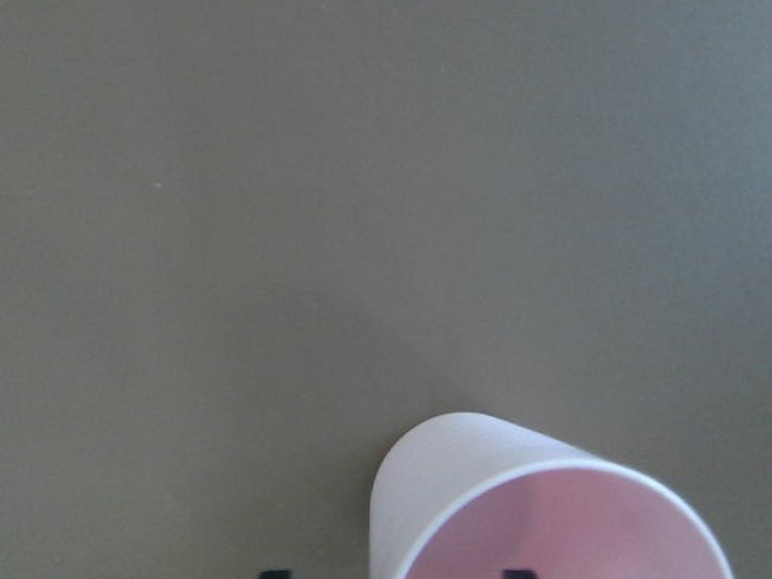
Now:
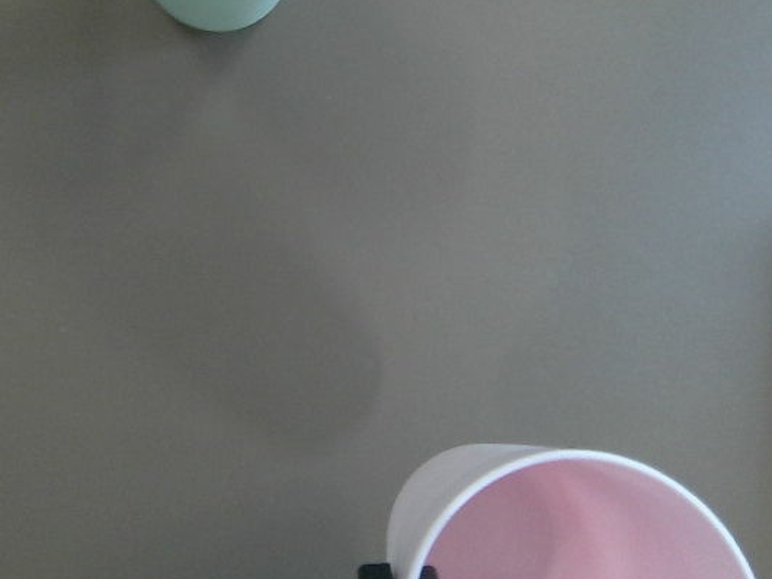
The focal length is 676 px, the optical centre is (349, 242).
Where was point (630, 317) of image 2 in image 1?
out of view
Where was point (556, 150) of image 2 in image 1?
out of view
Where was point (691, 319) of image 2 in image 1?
out of view
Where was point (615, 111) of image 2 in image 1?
out of view
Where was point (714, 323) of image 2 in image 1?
out of view
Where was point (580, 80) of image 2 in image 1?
out of view
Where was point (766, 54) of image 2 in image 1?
out of view
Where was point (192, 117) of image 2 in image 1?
out of view
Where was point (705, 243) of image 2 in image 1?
out of view
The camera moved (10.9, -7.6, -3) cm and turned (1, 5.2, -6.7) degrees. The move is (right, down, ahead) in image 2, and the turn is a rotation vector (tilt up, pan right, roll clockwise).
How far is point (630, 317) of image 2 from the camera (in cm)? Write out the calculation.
In image 1: out of view, so can't triangulate
Estimated depth ≈ 29.4 cm
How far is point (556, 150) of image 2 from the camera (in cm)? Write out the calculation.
In image 1: out of view, so can't triangulate
Estimated depth ≈ 28.8 cm
